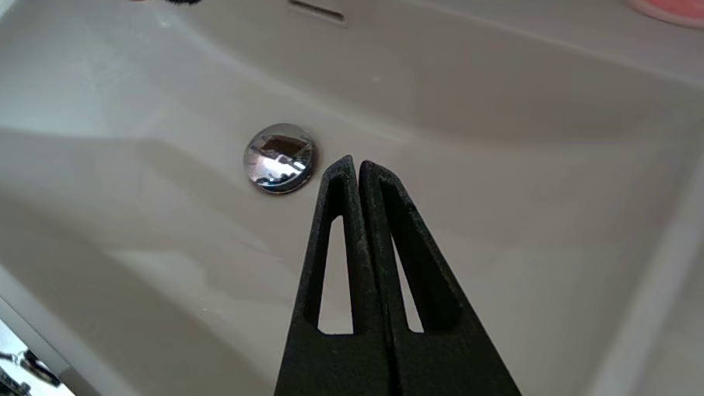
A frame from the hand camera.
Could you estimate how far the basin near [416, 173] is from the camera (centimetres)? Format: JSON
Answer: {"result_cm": 42.5}
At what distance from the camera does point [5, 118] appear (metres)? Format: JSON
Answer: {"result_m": 0.501}
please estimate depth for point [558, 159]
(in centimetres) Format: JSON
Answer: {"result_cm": 35.4}
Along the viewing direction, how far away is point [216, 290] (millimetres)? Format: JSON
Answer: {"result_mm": 431}
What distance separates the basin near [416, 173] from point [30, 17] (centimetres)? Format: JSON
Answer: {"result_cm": 42.8}
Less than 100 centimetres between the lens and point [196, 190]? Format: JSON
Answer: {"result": true}
